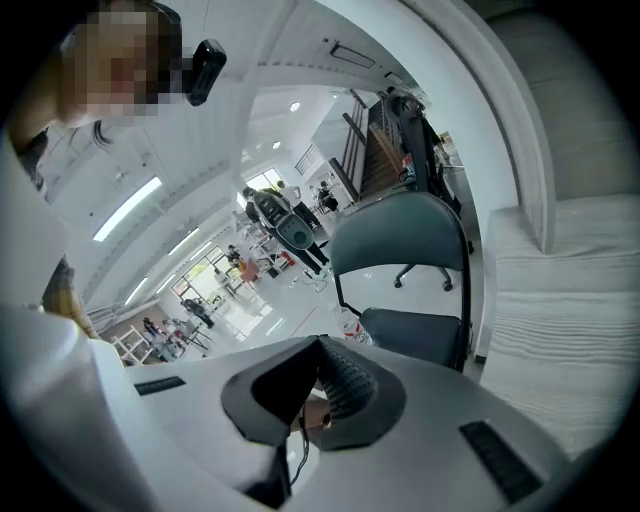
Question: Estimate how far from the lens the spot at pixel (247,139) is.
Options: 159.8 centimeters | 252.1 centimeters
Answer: 252.1 centimeters

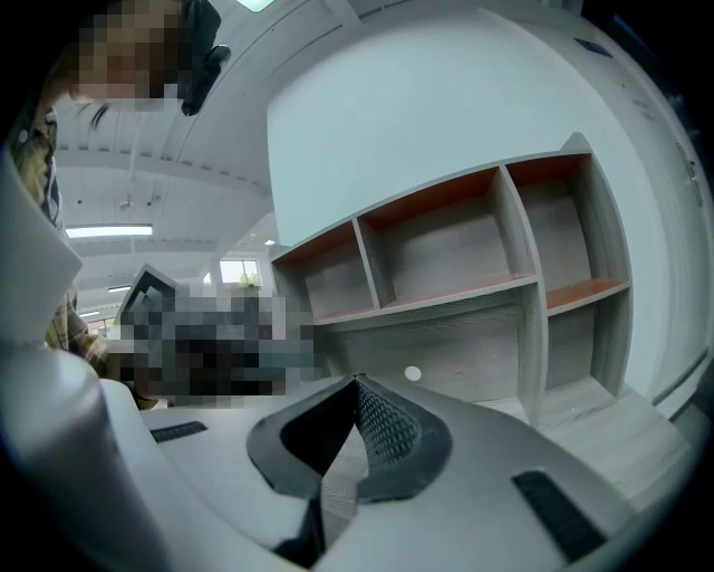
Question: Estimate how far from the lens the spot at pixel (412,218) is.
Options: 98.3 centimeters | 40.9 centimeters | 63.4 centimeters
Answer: 40.9 centimeters

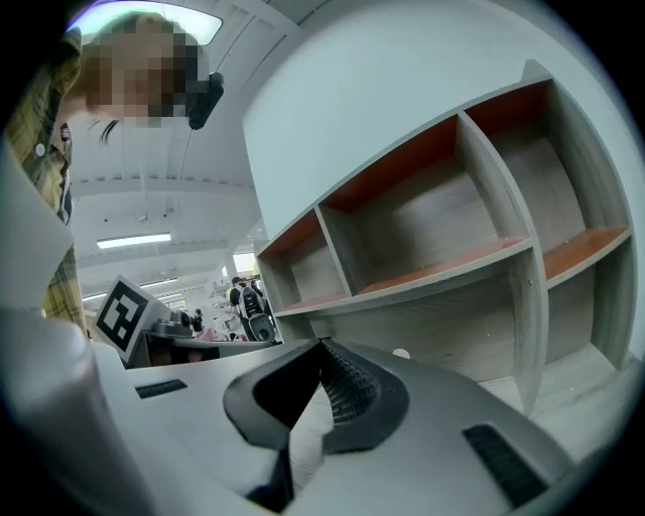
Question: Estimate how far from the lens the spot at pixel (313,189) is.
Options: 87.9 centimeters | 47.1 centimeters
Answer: 47.1 centimeters

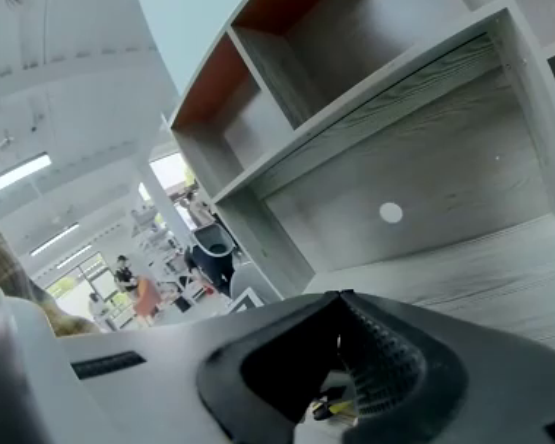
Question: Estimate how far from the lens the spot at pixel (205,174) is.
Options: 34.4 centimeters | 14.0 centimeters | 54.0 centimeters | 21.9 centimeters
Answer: 54.0 centimeters

